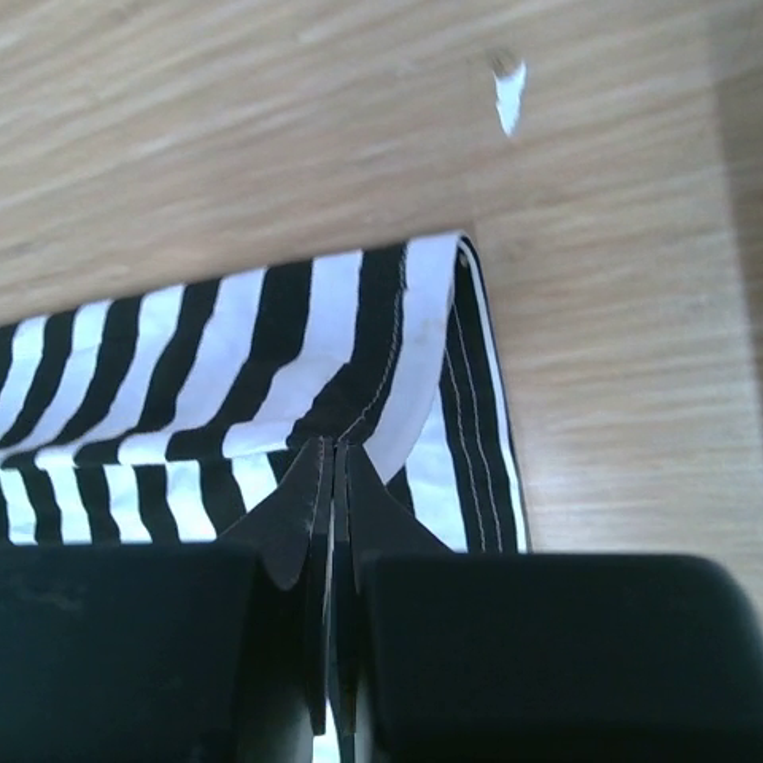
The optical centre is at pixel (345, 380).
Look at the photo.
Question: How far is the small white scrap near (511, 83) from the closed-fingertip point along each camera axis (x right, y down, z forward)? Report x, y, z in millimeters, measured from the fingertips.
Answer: (54, -110, 43)

